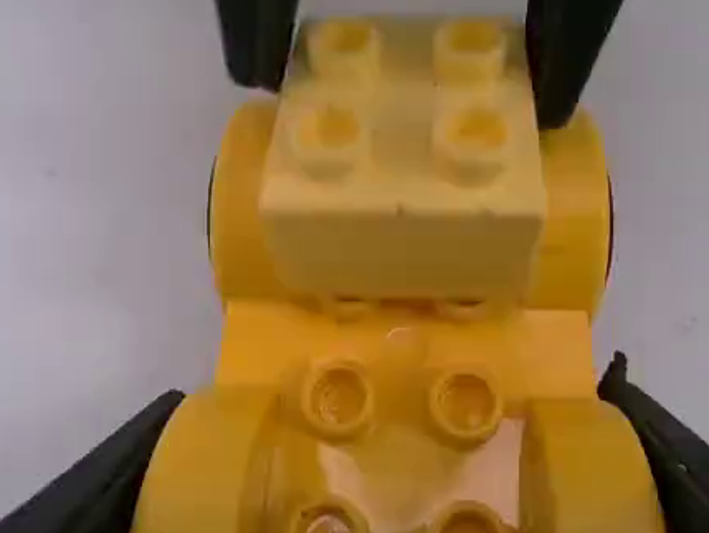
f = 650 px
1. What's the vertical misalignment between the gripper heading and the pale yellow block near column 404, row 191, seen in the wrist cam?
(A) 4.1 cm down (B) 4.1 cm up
B
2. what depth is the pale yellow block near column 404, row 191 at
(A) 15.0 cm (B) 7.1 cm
B
